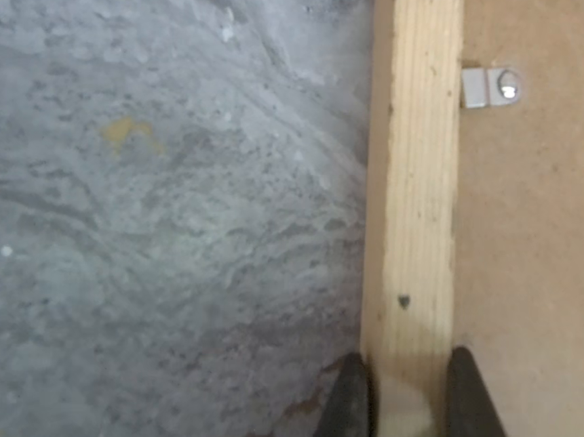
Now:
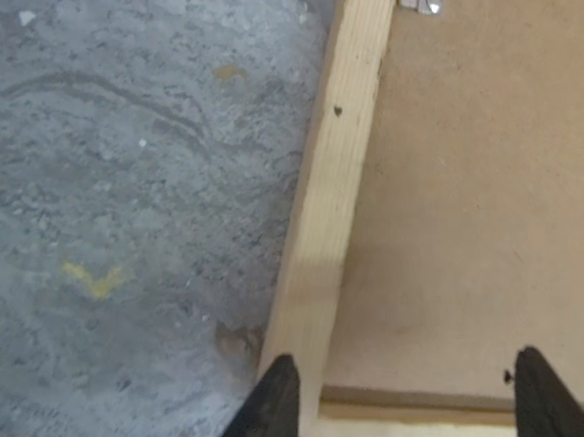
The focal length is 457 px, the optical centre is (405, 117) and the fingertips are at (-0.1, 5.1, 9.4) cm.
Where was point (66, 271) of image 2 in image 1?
out of view
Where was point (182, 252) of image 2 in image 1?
[86, 395]
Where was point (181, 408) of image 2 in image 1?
out of view
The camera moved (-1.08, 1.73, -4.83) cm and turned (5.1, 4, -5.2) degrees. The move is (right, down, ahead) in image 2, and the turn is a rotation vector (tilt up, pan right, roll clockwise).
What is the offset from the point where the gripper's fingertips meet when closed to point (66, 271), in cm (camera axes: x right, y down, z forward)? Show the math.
Same point in image 1: out of view, so can't triangulate
Depth ≈ 12.0 cm
Right of the camera ≈ -8.9 cm
Down from the camera ≈ 3.8 cm
From the fingertips = (right, down, depth) - fingertips = (-8.9, 3.8, 12.0) - (-0.1, 5.1, 9.4) = (-8.8, -1.3, 2.6) cm
Would the fingertips close on that exact spot? no
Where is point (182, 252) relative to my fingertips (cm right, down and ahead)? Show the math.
Same point in image 1: (86, 395)
Lens distortion: small
With the camera's turn undone = (86, 395) rotated by (-5.1, -4, 5.2) degrees = (-15, 437)
Shift in x = -15 - 182 = -197 px
Pixels from centre = -15 - 405 = -420 px
Depth = (focal length × move right - pixels from centre × move ahead) / shift = (457 × (-1.08) - (-420) × (-4.83)) / (-197) = (-493.56 - 2028.6) / (-197) = -2522.16 / (-197) = 12.8 cm
Right of the camera ≈ -6.2 cm
Down from the camera ≈ 3.5 cm
From the fingertips = (right, down, depth) - fingertips = (-6.2, 3.5, 12.8) - (-0.1, 5.1, 9.4) = (-6.1, -1.6, 3.4) cm
Would the fingertips close on that exact spot? no
